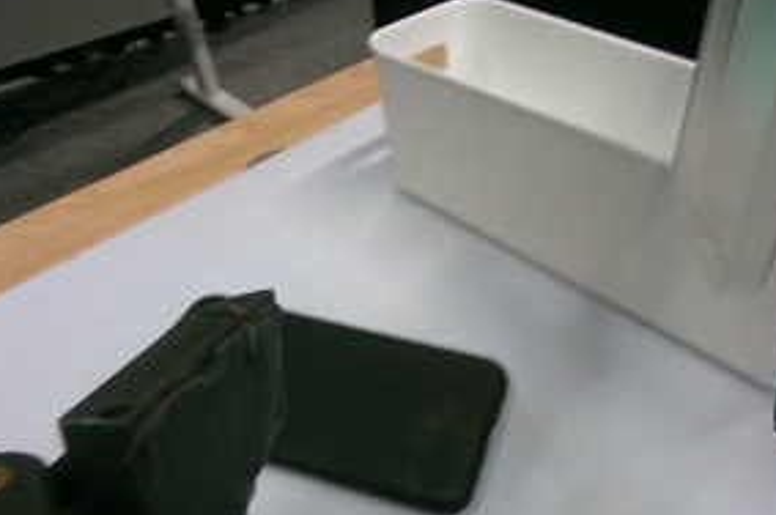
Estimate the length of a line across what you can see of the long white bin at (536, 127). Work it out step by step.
True size ≈ 13.0 cm
Edges: (608, 301), (684, 60)
Size in the image = sqrt((684 - 608)^2 + (301 - 60)^2) = 253 px
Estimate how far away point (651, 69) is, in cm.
31.6
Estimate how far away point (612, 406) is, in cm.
27.2
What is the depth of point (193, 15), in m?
1.54
